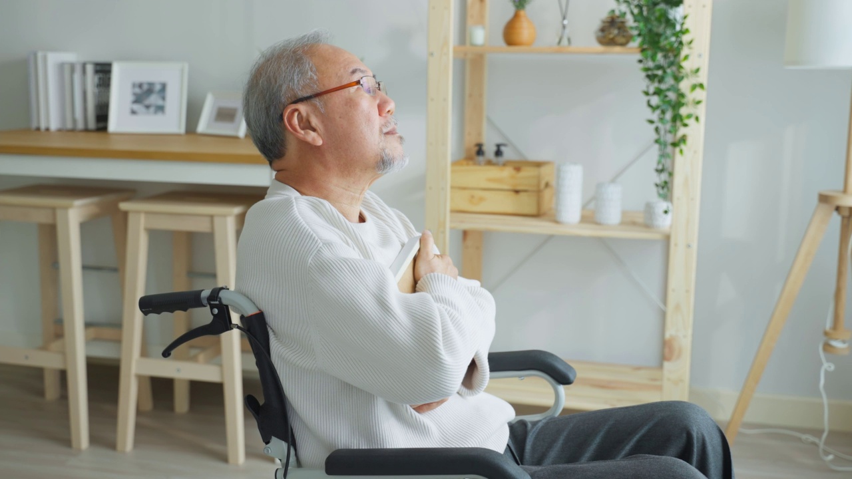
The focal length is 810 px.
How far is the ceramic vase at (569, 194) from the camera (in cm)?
243.2
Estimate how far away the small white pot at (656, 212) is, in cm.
236.9
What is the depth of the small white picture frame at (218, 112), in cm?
288.9
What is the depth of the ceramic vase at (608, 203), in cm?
243.2
